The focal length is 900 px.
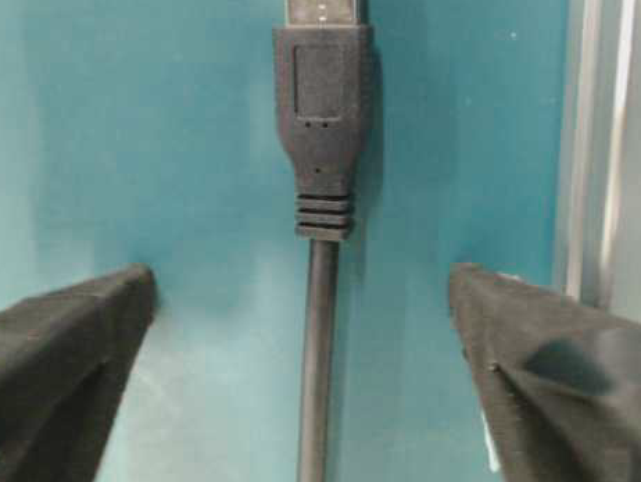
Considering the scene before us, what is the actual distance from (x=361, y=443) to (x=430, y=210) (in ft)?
0.164

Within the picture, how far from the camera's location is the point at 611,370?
0.322 ft

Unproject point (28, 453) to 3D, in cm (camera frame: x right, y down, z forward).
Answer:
(-4.0, 2.9, 12.4)

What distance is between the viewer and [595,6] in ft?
0.447

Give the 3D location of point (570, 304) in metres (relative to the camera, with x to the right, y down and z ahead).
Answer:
(0.034, 0.009, 0.124)

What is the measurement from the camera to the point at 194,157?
0.159 m

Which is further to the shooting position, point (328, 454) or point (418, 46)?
point (328, 454)

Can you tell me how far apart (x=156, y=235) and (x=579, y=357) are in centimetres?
8.6

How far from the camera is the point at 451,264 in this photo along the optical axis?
6.49 inches

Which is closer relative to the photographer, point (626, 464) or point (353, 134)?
point (626, 464)

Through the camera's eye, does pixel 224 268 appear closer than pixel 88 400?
No

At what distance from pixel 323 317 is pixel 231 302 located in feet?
0.058

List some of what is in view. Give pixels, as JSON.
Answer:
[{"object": "USB cable", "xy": [317, 367]}]

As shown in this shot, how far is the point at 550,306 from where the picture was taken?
4.86 inches

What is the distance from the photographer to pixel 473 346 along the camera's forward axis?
14.4 cm

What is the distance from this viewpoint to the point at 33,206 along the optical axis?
0.531ft

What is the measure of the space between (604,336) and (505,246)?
0.182 ft

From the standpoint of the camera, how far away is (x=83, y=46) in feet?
0.499
